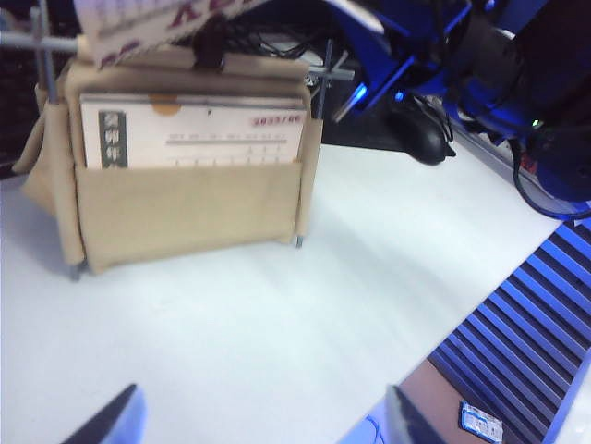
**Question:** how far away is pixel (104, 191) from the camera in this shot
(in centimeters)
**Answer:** ~28.1 cm.

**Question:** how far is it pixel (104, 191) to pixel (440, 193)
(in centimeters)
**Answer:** ~42.3 cm.

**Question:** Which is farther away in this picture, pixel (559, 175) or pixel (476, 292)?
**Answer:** Pixel (476, 292).

